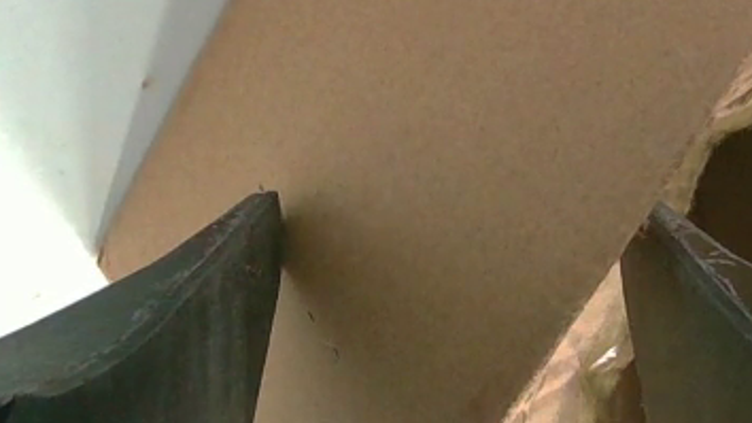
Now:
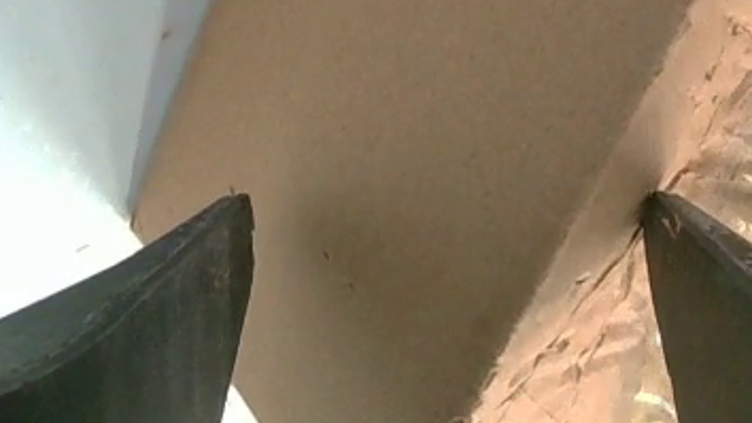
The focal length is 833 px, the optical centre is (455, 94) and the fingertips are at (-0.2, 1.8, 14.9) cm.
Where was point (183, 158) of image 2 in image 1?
[167, 190]
